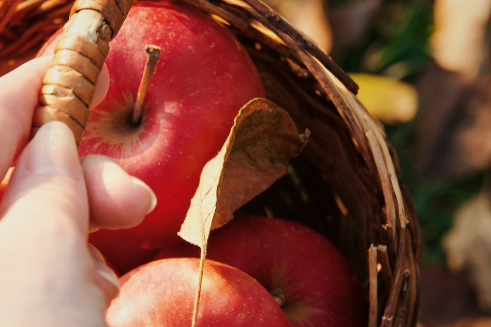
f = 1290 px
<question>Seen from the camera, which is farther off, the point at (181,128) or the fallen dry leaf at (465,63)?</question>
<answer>fallen dry leaf at (465,63)</answer>
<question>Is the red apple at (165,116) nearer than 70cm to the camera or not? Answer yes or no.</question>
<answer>yes</answer>
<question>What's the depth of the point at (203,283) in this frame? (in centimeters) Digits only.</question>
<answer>38.0</answer>
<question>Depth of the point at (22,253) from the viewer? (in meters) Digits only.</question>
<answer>0.284</answer>
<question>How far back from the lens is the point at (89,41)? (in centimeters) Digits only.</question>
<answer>33.5</answer>
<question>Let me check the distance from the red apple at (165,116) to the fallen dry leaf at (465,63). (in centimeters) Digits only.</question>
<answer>20.6</answer>
